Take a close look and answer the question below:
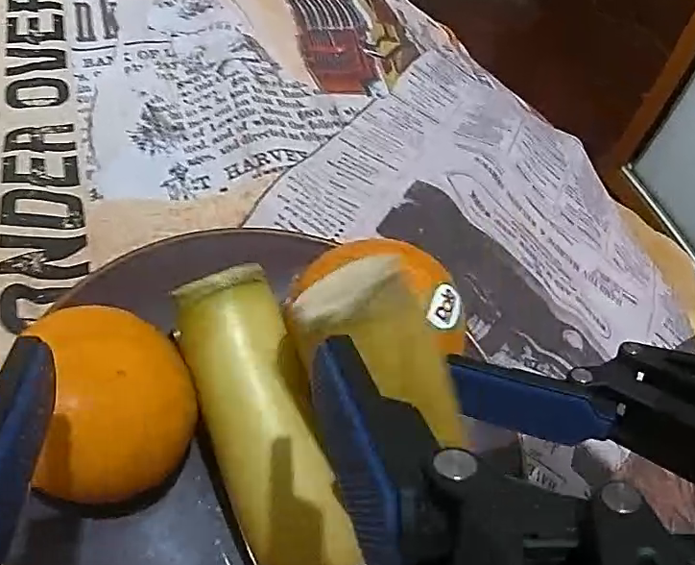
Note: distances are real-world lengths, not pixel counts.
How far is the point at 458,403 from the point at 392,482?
3.93 inches

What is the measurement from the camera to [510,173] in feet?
1.16

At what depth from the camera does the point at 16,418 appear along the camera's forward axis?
83 millimetres

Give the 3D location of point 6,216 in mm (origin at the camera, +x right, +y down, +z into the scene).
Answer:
(-153, -27, 233)

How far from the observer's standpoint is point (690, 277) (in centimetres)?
40.2

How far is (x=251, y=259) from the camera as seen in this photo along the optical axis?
0.761 feet

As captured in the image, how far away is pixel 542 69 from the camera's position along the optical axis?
5.956ft

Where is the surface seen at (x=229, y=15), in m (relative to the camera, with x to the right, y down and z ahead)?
(-0.078, -0.189, 0.383)

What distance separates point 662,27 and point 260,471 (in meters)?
2.10

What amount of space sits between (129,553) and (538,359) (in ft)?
0.64

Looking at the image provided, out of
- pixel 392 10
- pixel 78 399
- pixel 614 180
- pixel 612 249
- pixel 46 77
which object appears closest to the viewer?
pixel 78 399

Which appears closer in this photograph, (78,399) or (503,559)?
(503,559)

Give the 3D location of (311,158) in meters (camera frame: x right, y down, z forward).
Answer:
(-0.018, -0.066, 0.309)

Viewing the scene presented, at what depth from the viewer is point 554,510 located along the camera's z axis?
0.268 ft

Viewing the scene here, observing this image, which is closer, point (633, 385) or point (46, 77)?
point (633, 385)

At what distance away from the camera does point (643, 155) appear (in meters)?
1.32

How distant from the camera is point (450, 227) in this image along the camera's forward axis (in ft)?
0.99

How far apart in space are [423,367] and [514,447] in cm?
9.3

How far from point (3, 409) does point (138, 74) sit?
0.31 metres

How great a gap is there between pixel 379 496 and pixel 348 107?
30.3cm

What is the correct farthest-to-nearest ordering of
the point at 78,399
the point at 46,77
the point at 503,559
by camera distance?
the point at 46,77 > the point at 78,399 > the point at 503,559

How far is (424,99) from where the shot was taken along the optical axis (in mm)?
385

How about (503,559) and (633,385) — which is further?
(633,385)
